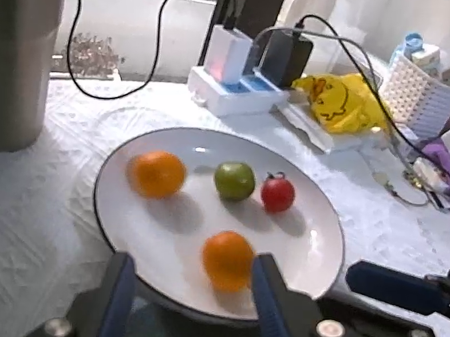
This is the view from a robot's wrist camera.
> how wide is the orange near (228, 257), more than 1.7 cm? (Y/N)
Y
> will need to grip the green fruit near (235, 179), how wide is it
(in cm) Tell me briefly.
Around 3.1 cm, I'd say.
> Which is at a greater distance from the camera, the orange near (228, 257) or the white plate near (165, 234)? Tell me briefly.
I think the white plate.
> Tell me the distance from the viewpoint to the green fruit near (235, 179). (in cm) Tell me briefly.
That's 25.8 cm.
